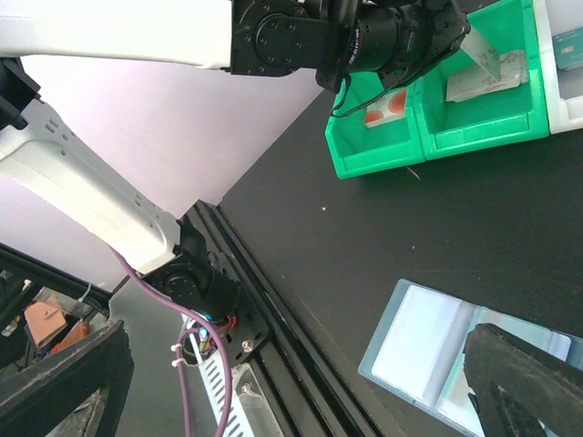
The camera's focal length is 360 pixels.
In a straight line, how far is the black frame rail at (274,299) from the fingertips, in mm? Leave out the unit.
395
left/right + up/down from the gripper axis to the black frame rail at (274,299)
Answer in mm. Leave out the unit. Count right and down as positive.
-26, 237
